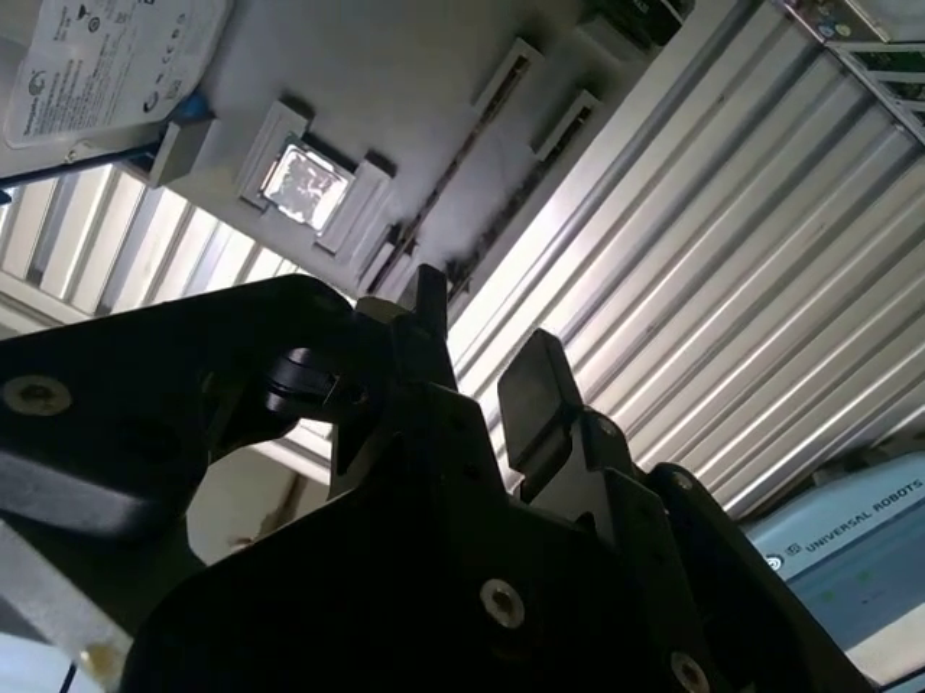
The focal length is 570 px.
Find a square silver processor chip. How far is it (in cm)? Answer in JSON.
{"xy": [307, 186], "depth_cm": 28.1}
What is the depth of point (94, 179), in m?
0.300
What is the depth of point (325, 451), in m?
0.382
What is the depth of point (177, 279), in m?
0.326
